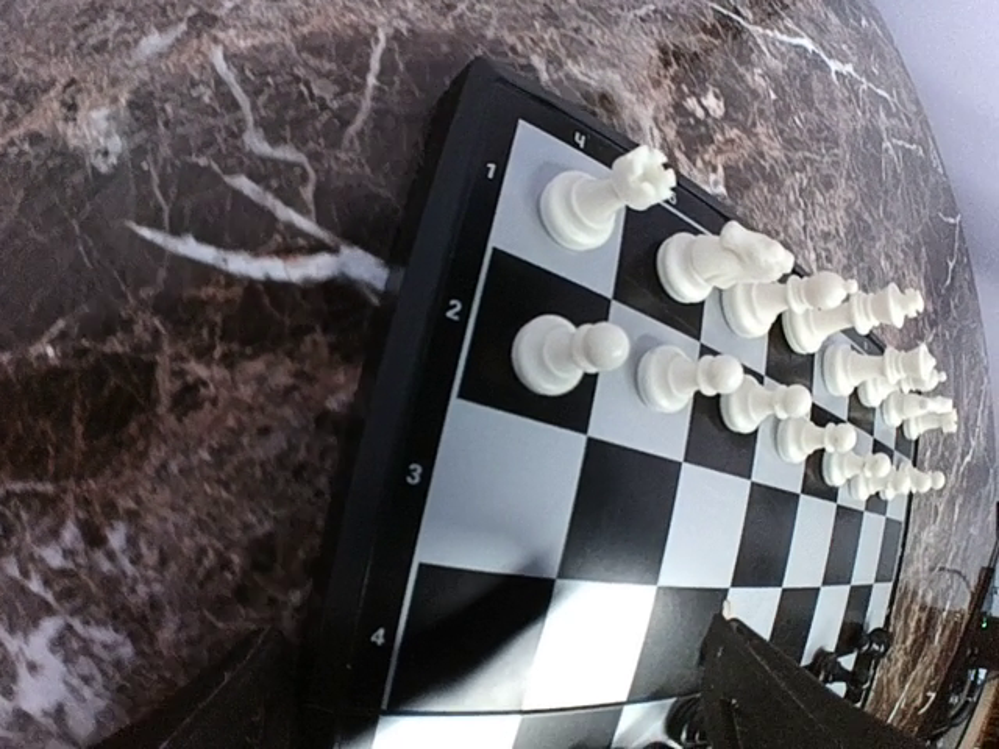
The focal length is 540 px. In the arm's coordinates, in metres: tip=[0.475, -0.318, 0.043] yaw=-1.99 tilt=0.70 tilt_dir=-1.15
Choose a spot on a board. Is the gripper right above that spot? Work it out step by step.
Board: at (536, 554)
Going straight down, the gripper lands at: (476, 644)
Gap right in the image ≈ 0.014 m
Gap up in the image ≈ 0.017 m
Image right, in the arm's axes = (cos(yaw), sin(yaw)) = (cos(-1.99), sin(-1.99)) = (-0.407, -0.913)
Image up, in the arm's axes = (-sin(yaw), cos(yaw)) = (0.913, -0.407)
Move = gap right * image right + gap up * image up = 0.014 * (-0.407, -0.913) + 0.017 * (0.913, -0.407) = (0.010, -0.020) m
Goal = tip + move = (0.475, -0.318) + (0.010, -0.020) = (0.485, -0.338) m
Distance to move = sqrt(0.010^2 + (-0.020)^2) = 0.022 m
Lined up (within 0.02 m)? 0.022 >= 0.02, so no
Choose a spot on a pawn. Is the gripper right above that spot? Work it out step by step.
Pawn: at (556, 351)
Going straight down, the gripper lands at: (476, 644)
Gap right in the image ≈ 0.016 m
Gap up in the image ≈ 0.060 m
Image right, in the arm's axes = (cos(yaw), sin(yaw)) = (cos(-1.99), sin(-1.99)) = (-0.407, -0.913)
Image up, in the arm's axes = (-sin(yaw), cos(yaw)) = (0.913, -0.407)
Move = gap right * image right + gap up * image up = 0.016 * (-0.407, -0.913) + 0.060 * (0.913, -0.407) = (0.048, -0.039) m
Goal = tip + move = (0.475, -0.318) + (0.048, -0.039) = (0.523, -0.357) m
Distance to move = sqrt(0.048^2 + (-0.039)^2) = 0.062 m
Lined up (within 0.02 m)? 0.062 >= 0.02, so no
